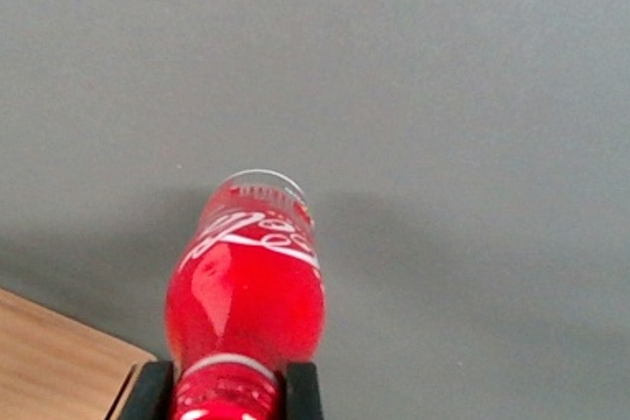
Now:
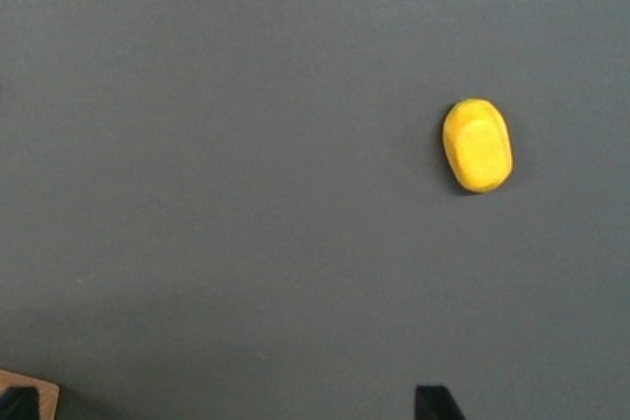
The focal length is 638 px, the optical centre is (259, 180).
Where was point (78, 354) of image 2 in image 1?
hidden
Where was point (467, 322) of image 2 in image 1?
out of view
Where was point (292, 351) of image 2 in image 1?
[499, 360]
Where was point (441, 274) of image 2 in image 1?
out of view
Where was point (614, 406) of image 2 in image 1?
out of view
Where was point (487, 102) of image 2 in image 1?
out of view
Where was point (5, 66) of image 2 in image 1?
out of view
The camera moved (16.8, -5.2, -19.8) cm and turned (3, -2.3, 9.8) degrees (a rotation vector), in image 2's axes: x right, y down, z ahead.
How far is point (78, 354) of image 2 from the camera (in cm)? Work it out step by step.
In image 1: hidden, so can't triangulate
Depth ≈ 62.3 cm
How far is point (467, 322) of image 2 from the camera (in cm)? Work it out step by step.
In image 1: out of view, so can't triangulate
Depth ≈ 60.4 cm
